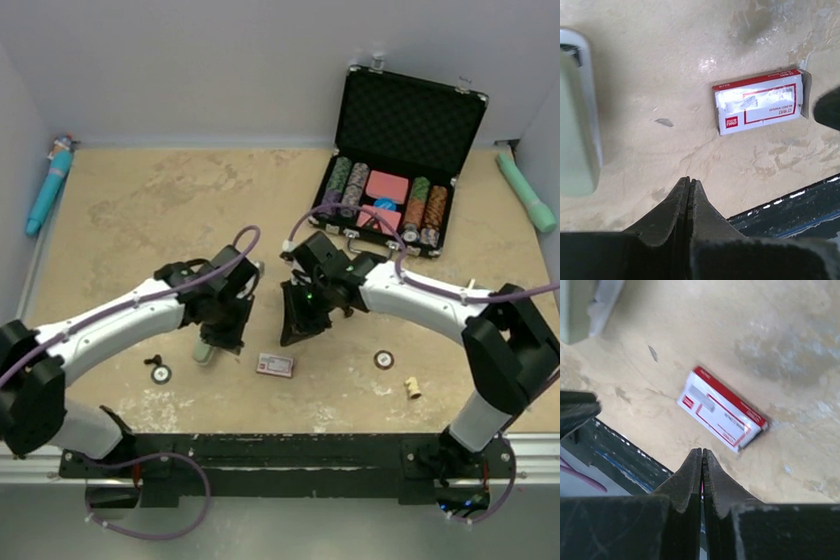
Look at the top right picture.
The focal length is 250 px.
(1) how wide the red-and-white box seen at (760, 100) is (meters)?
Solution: Maybe 0.042 m.
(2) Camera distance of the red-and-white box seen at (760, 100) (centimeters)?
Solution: The red-and-white box seen at (760, 100) sits about 19.2 cm away.
